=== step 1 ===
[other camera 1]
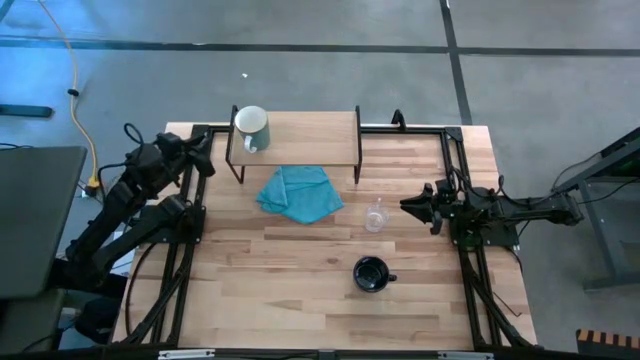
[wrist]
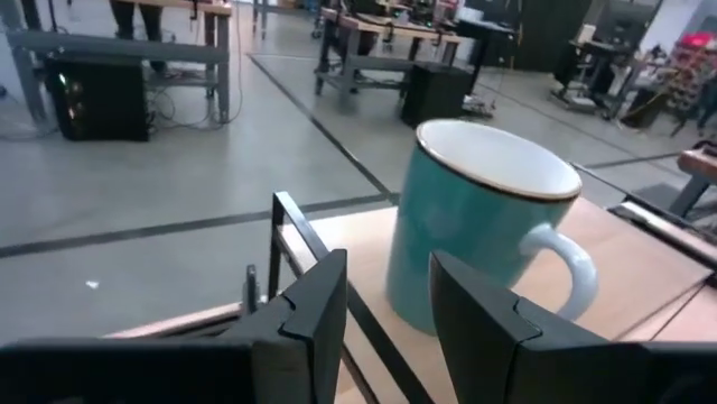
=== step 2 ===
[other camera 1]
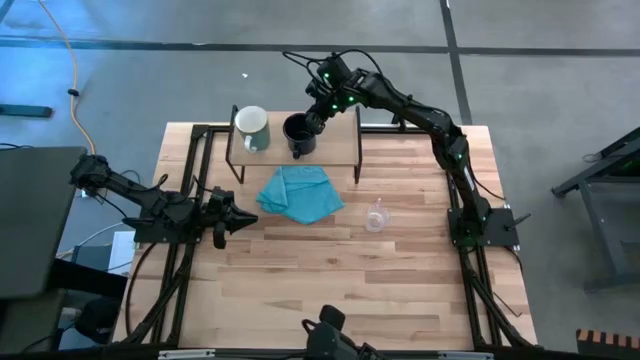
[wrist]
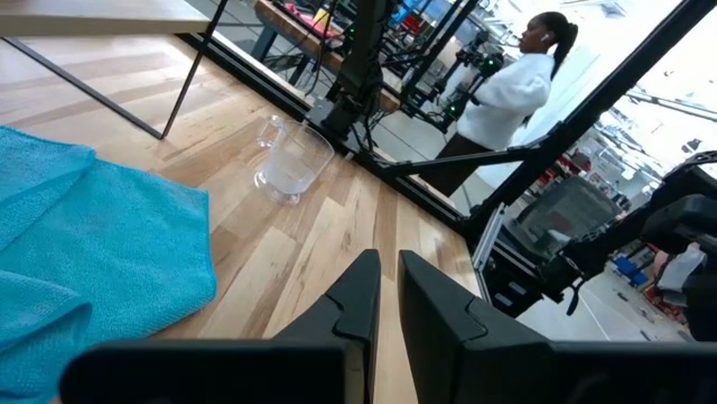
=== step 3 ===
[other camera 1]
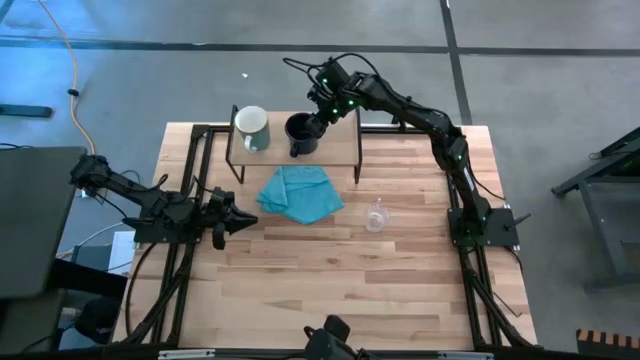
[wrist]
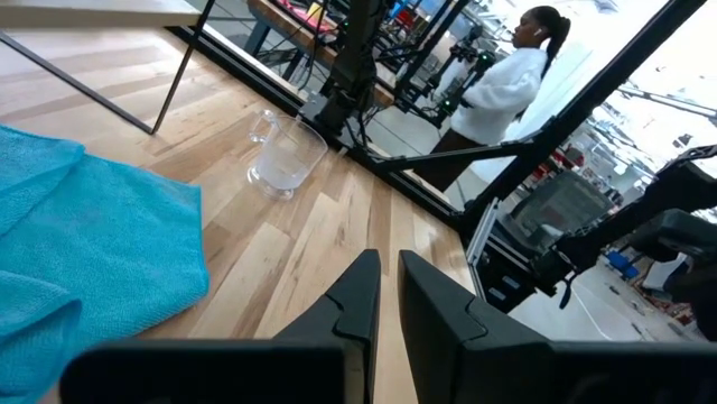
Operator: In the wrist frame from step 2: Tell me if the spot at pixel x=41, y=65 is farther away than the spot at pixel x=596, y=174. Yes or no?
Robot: no
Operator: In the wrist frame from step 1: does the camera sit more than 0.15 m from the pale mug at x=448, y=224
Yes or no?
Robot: yes
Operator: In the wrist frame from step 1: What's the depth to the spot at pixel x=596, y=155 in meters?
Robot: Roughly 4.107 m.
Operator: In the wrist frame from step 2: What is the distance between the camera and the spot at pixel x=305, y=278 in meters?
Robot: Its depth is about 0.380 m.
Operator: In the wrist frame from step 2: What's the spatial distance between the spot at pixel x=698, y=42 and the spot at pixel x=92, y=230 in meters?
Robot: About 5.091 m, straight-line.
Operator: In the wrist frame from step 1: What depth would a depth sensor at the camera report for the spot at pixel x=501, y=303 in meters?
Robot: Approximately 0.072 m.
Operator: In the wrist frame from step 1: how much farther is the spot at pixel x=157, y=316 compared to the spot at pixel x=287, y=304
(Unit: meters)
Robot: The spot at pixel x=157, y=316 is 1.293 m farther back.
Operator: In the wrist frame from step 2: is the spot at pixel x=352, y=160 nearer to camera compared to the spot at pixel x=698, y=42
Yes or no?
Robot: yes
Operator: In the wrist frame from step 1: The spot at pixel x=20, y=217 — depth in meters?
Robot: 1.668 m or so.
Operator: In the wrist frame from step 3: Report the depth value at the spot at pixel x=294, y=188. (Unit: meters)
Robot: 0.477 m from the camera.
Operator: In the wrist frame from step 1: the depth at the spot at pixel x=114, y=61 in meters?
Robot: Around 2.360 m.
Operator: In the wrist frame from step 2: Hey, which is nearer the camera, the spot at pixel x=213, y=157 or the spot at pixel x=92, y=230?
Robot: Going with the spot at pixel x=92, y=230.
